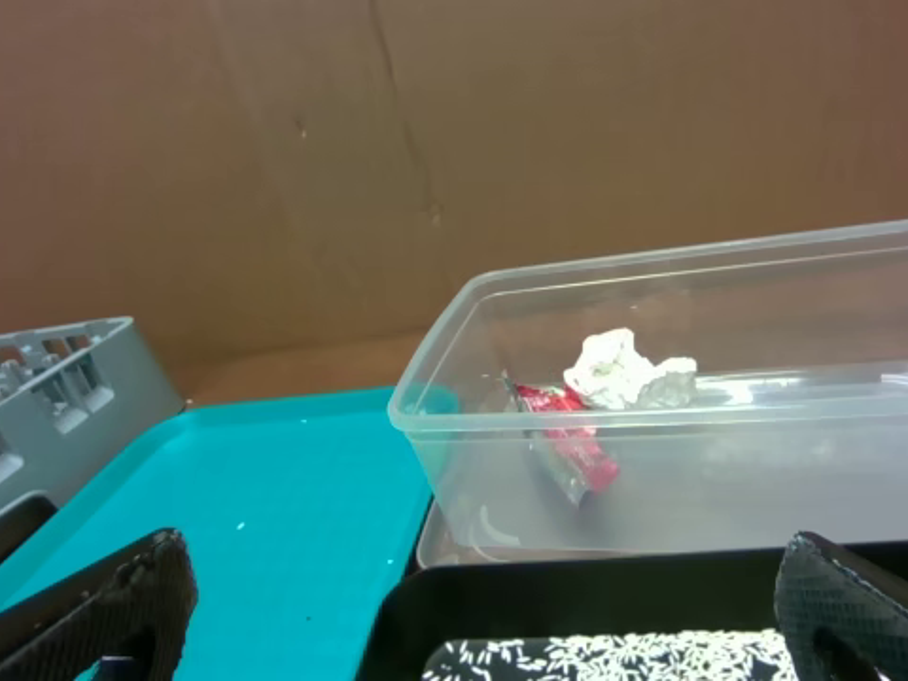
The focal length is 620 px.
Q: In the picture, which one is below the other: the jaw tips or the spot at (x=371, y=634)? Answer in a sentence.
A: The spot at (x=371, y=634) appears below the jaw tips in the picture.
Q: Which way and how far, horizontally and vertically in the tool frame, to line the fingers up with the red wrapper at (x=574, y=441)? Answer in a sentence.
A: Aligning the claw with the red wrapper at (x=574, y=441) in gripper coordinates takes 4.1cm right and 8.8cm down.
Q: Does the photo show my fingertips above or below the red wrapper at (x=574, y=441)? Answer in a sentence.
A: The fingertips appear below the red wrapper at (x=574, y=441) in the photo.
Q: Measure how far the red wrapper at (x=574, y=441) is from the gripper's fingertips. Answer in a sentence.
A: Right now, the red wrapper at (x=574, y=441) is 19.0cm from the gripper tips.
